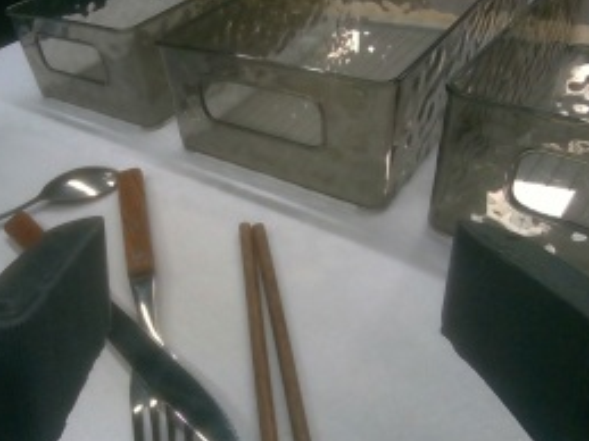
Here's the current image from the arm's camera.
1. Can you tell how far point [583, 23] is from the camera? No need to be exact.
around 40 centimeters
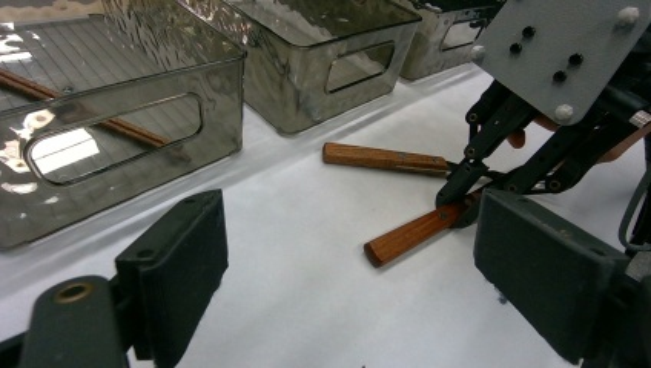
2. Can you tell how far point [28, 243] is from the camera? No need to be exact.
around 17 centimeters
